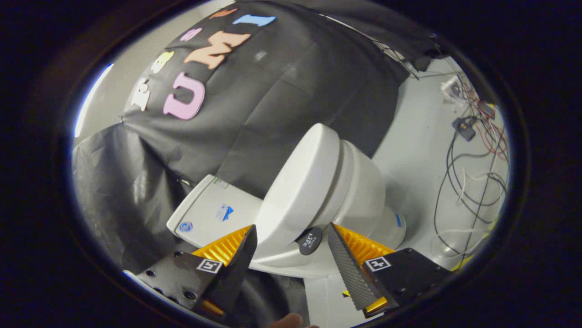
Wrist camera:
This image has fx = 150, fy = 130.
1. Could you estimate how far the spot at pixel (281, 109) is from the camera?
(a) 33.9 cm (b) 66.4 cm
b
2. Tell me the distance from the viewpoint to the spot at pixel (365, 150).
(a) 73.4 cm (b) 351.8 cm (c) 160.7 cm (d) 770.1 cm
a
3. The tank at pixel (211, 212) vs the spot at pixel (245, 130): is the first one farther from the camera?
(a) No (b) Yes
a
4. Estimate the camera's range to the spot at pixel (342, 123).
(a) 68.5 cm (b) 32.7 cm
a
